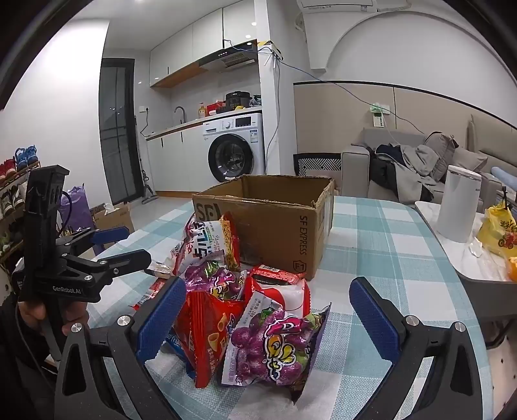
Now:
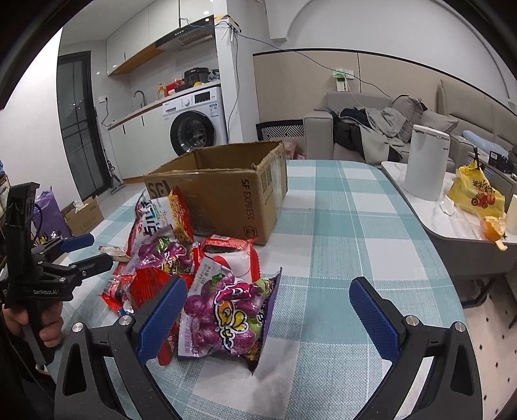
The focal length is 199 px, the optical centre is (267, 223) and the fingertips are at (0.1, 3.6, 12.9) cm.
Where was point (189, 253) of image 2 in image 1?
[238, 281]
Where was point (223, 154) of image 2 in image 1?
[272, 185]
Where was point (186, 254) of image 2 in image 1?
[235, 282]
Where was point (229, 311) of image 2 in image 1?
[278, 344]
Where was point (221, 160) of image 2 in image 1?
[271, 191]
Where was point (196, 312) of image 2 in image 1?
[243, 343]
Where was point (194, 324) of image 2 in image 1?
[240, 355]
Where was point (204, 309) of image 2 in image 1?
[252, 342]
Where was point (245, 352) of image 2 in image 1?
[290, 383]
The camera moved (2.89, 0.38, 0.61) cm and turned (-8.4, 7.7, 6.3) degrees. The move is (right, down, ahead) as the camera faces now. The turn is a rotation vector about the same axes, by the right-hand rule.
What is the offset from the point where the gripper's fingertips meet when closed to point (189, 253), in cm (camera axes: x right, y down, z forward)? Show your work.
Same point in image 1: (238, 281)
Lens distortion: too large to triangulate
Estimated depth ~ 19.4 cm
Right of the camera ~ -8.1 cm
Down from the camera ~ 3.1 cm
Offset = (right, down, depth) - fingertips = (-8.1, 3.1, 19.4) - (0.1, 3.6, 12.9) = (-8.2, -0.5, 6.5) cm
Between the fingers? no
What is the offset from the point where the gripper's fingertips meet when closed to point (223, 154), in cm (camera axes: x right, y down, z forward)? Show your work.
Same point in image 1: (272, 185)
Lens distortion: too large to triangulate
Estimated depth ~ 33.0 cm
Right of the camera ~ -7.9 cm
Down from the camera ~ -12.2 cm
Offset = (right, down, depth) - fingertips = (-7.9, -12.2, 33.0) - (0.1, 3.6, 12.9) = (-8.0, -15.8, 20.1) cm
Between the fingers? no
